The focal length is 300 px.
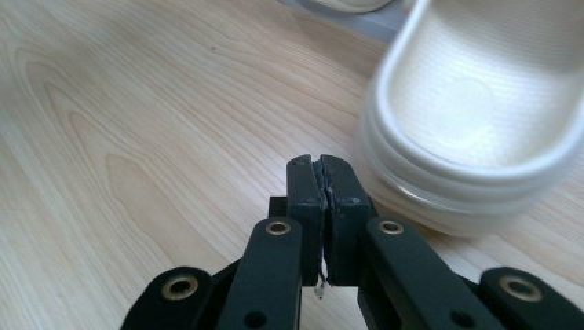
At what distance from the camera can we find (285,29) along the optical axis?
0.783 ft

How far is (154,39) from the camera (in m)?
0.253

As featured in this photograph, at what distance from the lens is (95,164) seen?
19.8 cm

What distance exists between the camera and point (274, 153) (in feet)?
0.605

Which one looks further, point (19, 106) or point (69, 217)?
point (19, 106)

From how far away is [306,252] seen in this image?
77 mm

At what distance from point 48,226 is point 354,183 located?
0.635 ft

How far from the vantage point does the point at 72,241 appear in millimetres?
174

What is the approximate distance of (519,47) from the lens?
0.163 m

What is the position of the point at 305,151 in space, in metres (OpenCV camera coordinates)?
(0.008, -0.008, 0.183)

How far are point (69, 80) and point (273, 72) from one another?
0.556ft

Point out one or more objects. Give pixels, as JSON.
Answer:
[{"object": "slipper", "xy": [481, 117]}]

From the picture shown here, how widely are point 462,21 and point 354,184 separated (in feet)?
0.440

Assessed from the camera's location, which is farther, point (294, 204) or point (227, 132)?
point (227, 132)

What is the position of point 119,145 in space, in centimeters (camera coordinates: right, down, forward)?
(-11.7, -1.3, 20.3)

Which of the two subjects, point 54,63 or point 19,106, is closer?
point 19,106

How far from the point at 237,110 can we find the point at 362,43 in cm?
10.5

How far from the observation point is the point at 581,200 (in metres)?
0.149
